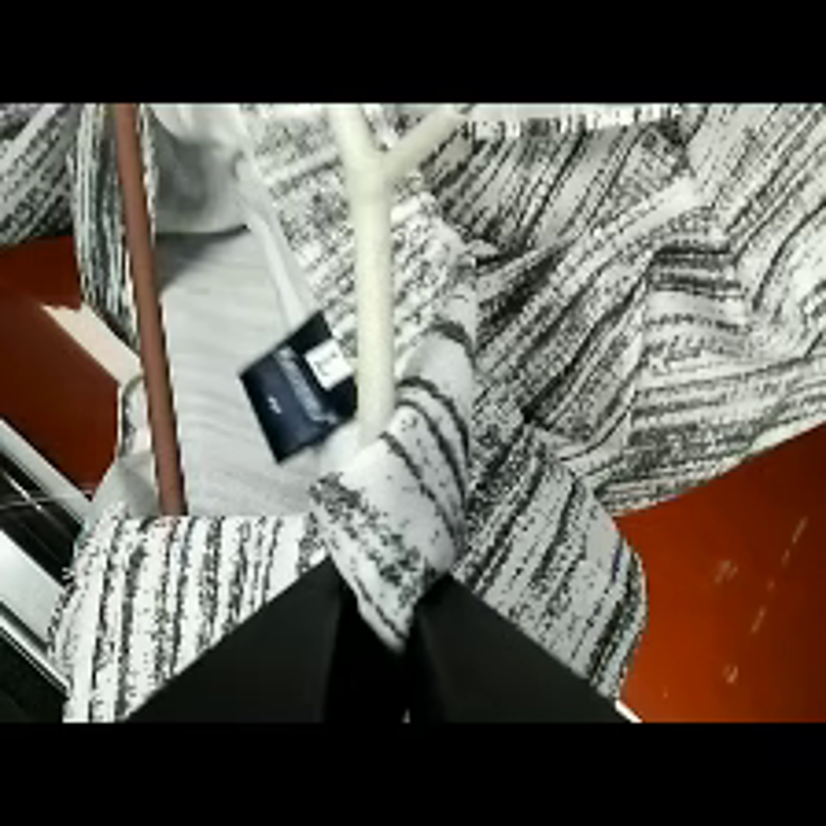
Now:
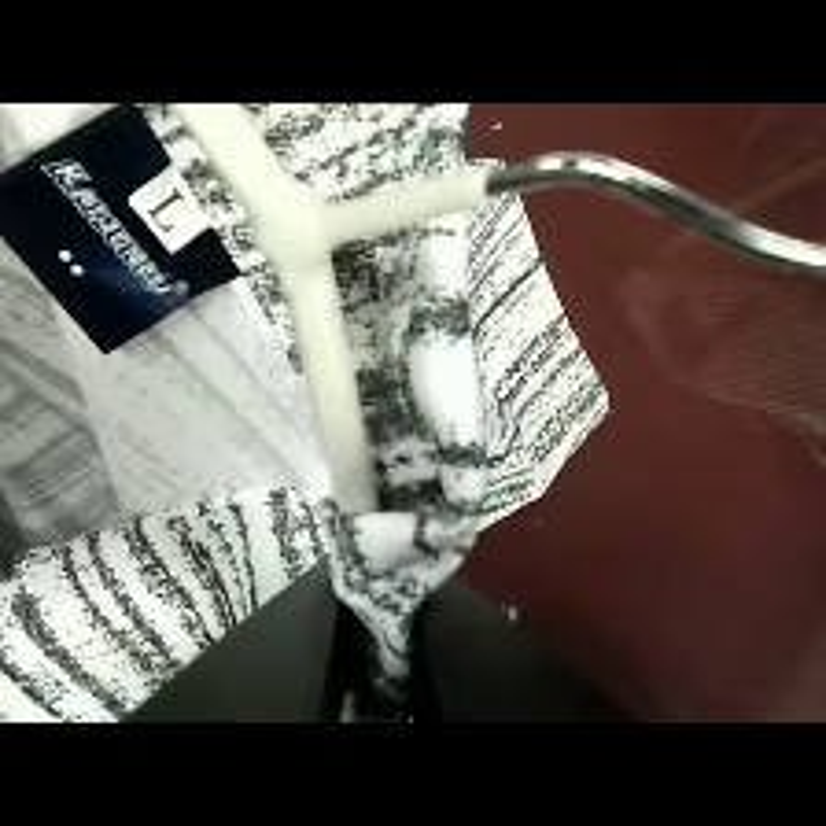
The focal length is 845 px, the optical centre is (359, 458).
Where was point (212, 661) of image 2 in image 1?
on the gripper
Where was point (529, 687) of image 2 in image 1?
on the gripper
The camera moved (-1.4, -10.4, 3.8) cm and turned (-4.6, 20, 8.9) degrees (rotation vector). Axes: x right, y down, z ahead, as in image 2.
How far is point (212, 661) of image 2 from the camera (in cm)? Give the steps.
Same point in image 1: it moves with the camera, so can't triangulate
Estimated depth ≈ 14.6 cm
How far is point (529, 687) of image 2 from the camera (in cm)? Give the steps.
Same point in image 1: it moves with the camera, so can't triangulate
Estimated depth ≈ 13.3 cm
